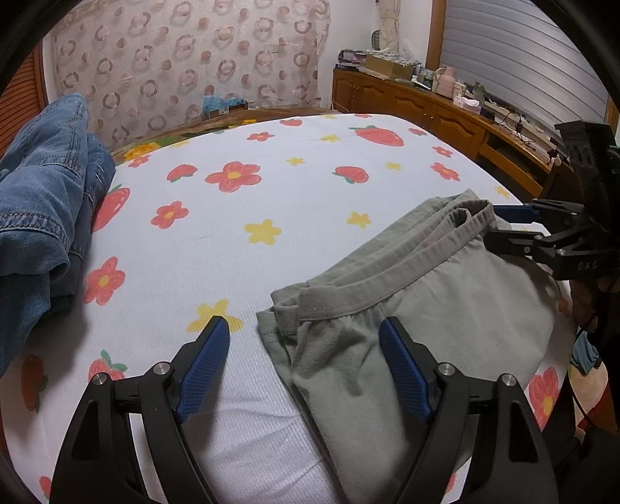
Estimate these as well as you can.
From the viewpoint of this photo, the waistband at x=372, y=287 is 12.3cm away.
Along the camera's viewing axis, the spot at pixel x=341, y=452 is 7.3cm out.
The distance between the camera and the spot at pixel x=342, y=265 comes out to 14.5cm.
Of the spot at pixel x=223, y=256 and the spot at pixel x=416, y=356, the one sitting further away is the spot at pixel x=223, y=256.
